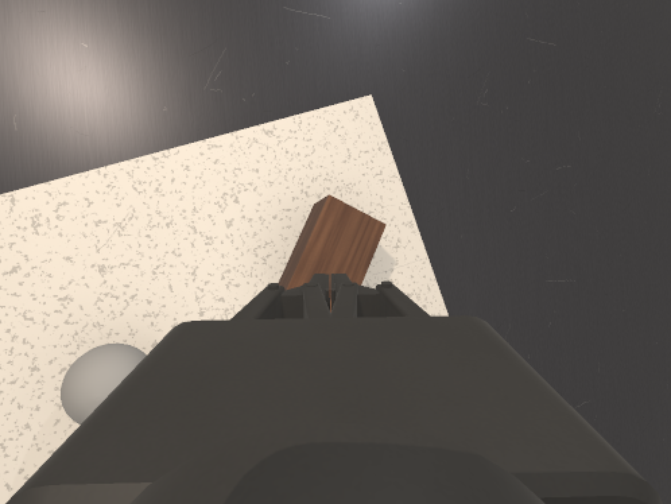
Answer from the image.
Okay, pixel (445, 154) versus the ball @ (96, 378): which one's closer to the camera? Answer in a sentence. Pretty sure it's the ball @ (96, 378).
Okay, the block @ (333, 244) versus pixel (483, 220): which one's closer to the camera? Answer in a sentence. Pretty sure it's the block @ (333, 244).
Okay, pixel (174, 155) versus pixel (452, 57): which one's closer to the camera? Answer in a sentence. Pretty sure it's pixel (174, 155).
